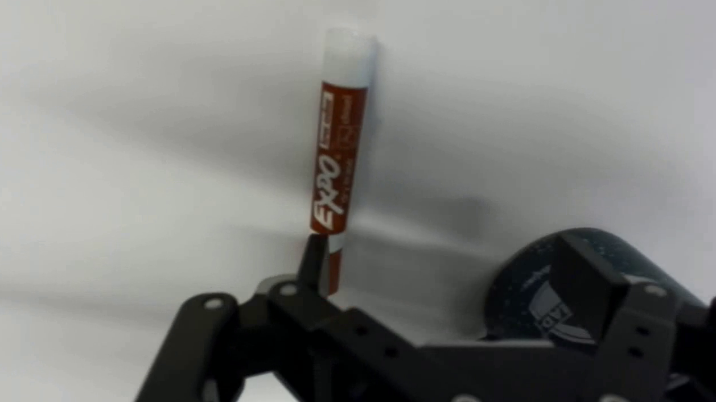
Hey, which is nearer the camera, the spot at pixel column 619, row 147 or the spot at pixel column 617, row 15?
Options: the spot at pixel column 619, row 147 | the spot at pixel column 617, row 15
the spot at pixel column 617, row 15
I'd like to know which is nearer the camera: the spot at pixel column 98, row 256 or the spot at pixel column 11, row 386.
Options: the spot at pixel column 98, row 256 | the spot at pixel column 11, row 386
the spot at pixel column 98, row 256
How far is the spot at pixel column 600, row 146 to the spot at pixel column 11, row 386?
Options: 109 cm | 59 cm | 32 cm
32 cm
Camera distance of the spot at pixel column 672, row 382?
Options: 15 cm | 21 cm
15 cm
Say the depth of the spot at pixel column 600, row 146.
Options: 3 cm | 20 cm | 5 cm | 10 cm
20 cm
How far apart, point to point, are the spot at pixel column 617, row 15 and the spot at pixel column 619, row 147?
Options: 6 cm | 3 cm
6 cm
